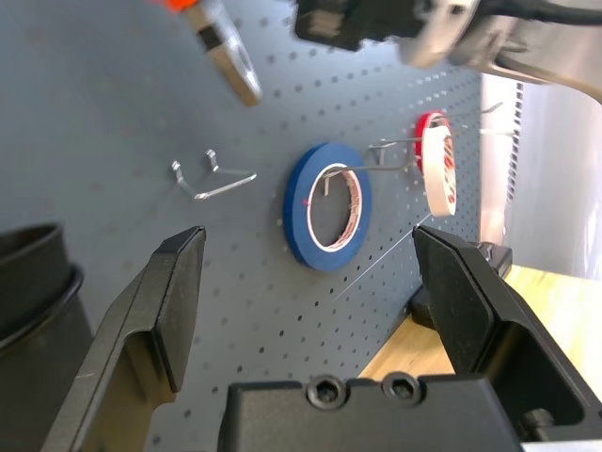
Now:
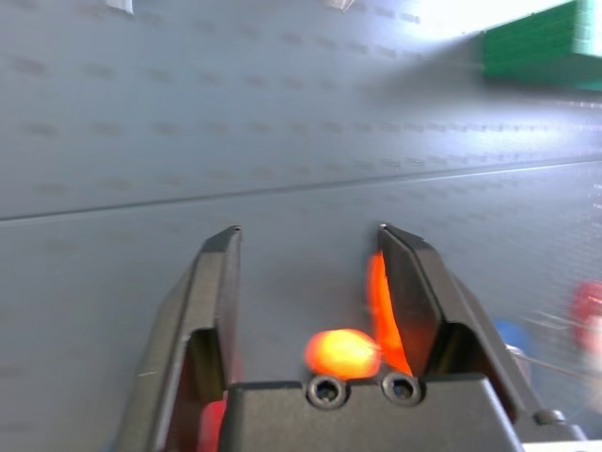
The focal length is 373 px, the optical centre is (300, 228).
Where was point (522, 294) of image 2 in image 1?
[344, 105]
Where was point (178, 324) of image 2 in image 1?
on the gripper
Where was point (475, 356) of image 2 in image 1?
on the gripper
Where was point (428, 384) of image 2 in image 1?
on the gripper
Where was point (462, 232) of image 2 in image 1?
[263, 31]
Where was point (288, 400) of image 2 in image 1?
on the gripper
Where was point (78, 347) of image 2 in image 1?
out of view
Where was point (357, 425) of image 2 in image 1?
on the gripper
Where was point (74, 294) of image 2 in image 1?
out of view
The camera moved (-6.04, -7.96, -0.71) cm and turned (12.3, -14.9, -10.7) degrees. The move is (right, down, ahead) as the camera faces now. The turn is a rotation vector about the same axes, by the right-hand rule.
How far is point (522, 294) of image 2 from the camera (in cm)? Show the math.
Match in image 1: (344, 105)
Lens distortion: small
Corrected for the turn = (344, 105) rotated by (-12.3, 14.9, 10.7) degrees = (459, 203)
Parallax in y = 203 − 294 = -91 px
Pixels from centre = 203 − 228 = -25 px
Depth = (focal length × move down − pixels from centre × move ahead) ÷ parallax = (373 × (-7.96) − (-25) × (-0.71)) ÷ (-91) = (-2969.08 − 17.75) ÷ (-91) = -2986.83 ÷ (-91) = 32.8 cm
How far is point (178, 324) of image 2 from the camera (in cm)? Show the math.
Match in image 1: it moves with the camera, so can't triangulate
Depth ≈ 9.3 cm
